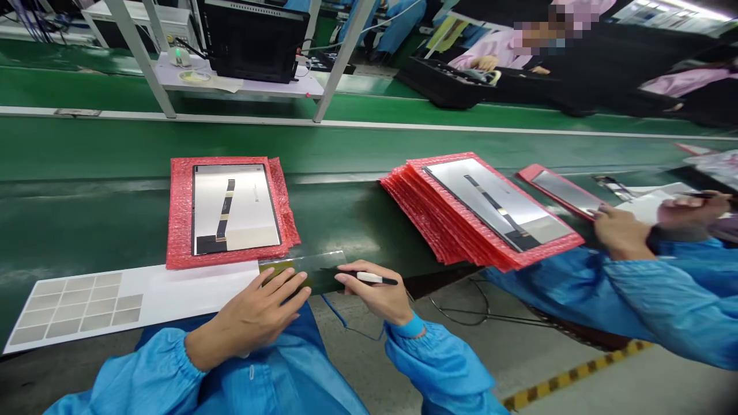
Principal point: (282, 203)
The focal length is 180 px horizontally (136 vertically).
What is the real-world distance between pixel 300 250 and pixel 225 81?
633 millimetres

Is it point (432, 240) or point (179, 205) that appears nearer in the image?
point (179, 205)

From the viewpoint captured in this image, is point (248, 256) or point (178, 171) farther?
point (178, 171)

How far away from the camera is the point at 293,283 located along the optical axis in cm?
29.0

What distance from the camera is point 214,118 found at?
57.1 centimetres

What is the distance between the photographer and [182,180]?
0.36 metres

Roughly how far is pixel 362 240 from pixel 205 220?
1.082 feet

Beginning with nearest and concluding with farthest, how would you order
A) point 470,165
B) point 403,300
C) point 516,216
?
point 403,300 → point 516,216 → point 470,165

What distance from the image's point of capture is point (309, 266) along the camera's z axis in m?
0.34

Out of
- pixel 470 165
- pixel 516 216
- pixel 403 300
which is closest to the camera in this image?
pixel 403 300

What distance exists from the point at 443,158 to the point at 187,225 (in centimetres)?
55.9

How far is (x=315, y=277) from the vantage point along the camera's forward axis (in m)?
0.33

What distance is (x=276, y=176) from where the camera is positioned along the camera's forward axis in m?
0.43

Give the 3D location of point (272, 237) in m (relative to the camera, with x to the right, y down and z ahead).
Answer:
(-0.019, 0.082, 0.331)

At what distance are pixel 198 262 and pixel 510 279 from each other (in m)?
1.13

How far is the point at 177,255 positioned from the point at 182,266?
0.02 metres

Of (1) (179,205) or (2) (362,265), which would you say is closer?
(2) (362,265)

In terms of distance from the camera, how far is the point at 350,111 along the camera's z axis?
2.970ft

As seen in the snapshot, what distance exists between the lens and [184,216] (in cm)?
33.0

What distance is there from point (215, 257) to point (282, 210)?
6.91 inches

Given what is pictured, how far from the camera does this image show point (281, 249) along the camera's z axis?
1.074 feet

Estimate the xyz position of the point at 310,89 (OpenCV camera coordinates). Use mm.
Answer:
(86, -476, 577)

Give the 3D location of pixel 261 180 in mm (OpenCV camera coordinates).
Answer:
(-47, -64, 393)
